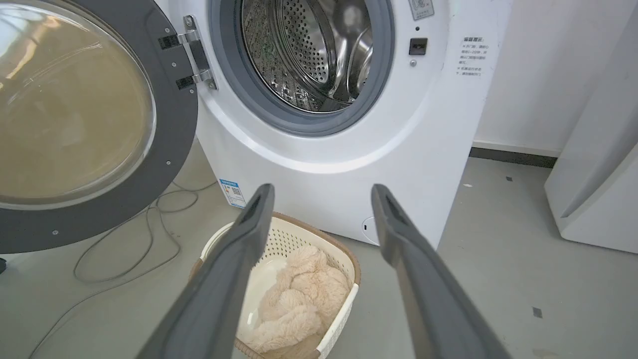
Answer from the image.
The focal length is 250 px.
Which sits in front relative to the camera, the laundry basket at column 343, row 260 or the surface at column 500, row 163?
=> Of the laundry basket at column 343, row 260 and the surface at column 500, row 163, the camera is closer to the laundry basket at column 343, row 260.
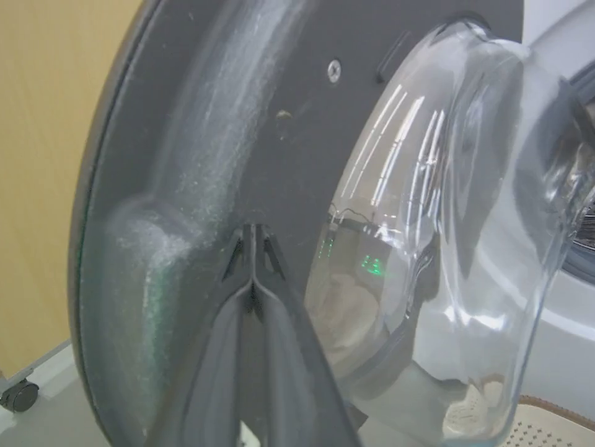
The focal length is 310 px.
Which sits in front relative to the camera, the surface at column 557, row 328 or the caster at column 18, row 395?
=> Of the surface at column 557, row 328 and the caster at column 18, row 395, the camera is closer to the surface at column 557, row 328.
